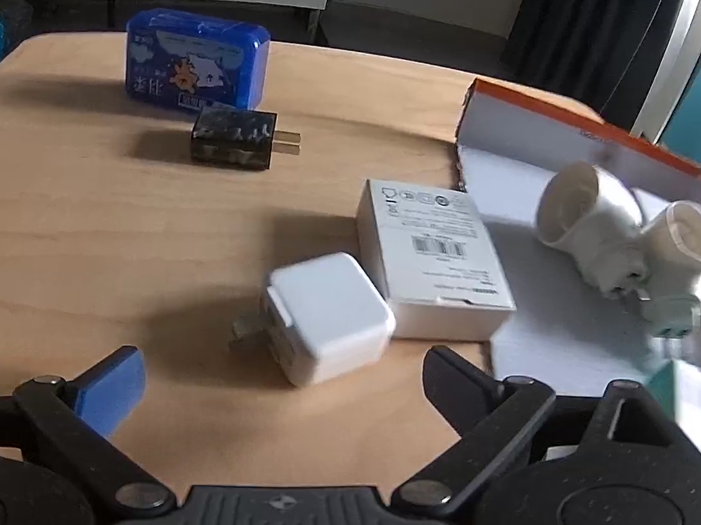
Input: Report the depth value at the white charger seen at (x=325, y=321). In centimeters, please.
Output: 16.5cm
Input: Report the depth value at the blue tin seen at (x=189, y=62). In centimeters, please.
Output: 27.3cm
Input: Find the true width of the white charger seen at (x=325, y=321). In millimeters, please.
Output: 51mm
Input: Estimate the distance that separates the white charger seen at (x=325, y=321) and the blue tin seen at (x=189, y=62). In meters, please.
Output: 0.189m
